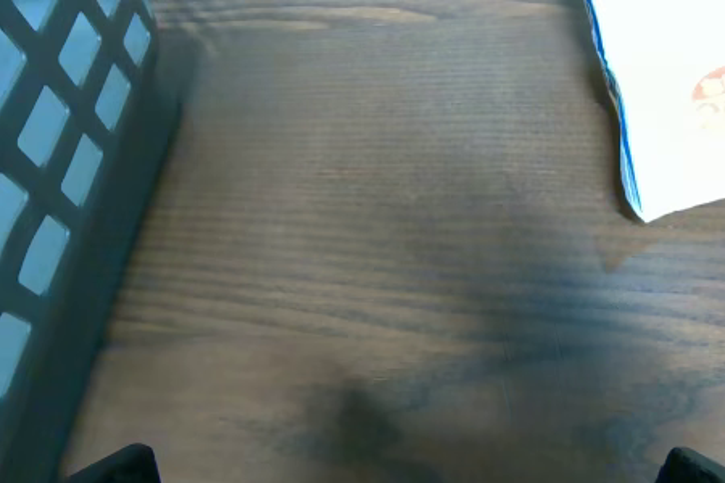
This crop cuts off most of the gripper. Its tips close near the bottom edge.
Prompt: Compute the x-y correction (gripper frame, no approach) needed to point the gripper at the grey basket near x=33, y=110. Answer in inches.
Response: Left by 4.5 in / up by 2.0 in.

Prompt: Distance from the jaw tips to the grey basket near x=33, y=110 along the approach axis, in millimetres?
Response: ~99 mm.

